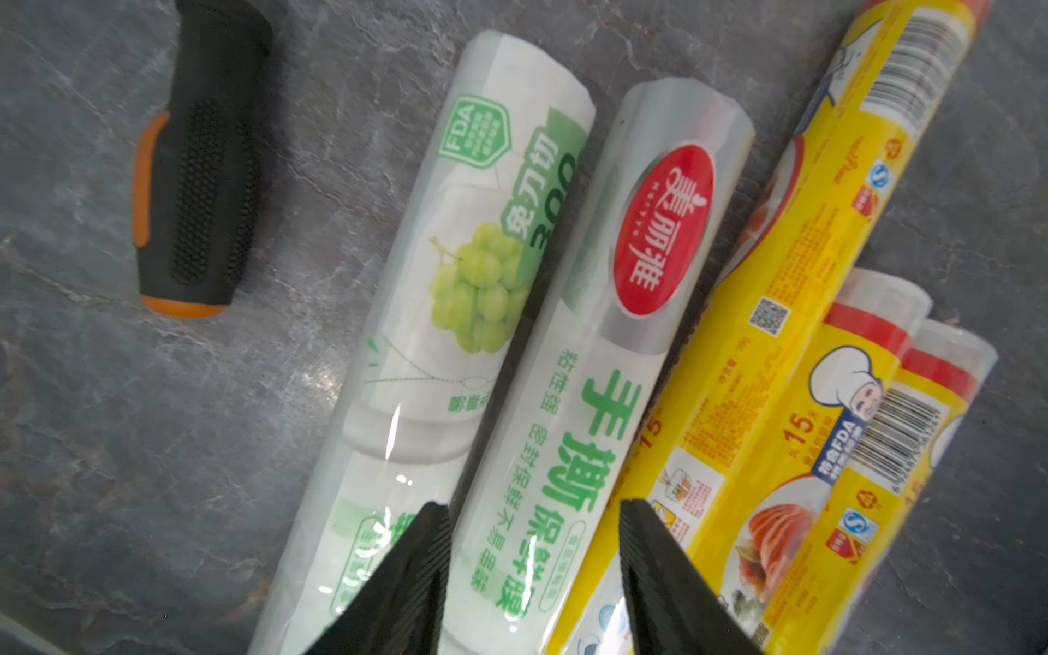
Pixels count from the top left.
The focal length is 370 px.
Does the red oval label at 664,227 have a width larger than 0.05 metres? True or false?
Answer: False
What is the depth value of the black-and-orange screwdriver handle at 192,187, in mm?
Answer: 112 millimetres.
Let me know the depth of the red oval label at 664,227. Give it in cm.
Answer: Estimated at 11.8 centimetres.
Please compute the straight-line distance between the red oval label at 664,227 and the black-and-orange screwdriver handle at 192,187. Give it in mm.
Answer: Around 147 millimetres.
